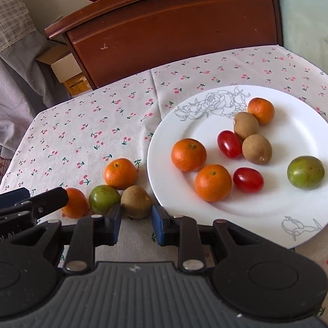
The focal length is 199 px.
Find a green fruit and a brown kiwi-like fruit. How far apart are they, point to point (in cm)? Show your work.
Green fruit: pixel (104, 198), depth ~ 16.5 cm
Brown kiwi-like fruit: pixel (136, 202), depth ~ 14.7 cm
Gap across the image ~ 2.7 cm
Depth gap = 16.5 - 14.7 = 1.8 cm
Distance = sqrt(gap across the image**2 + depth gap**2) = sqrt(2.7**2 + 1.8**2) = 3.2 cm
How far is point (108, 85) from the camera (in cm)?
36.9
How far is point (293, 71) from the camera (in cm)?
21.7
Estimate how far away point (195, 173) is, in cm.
17.2
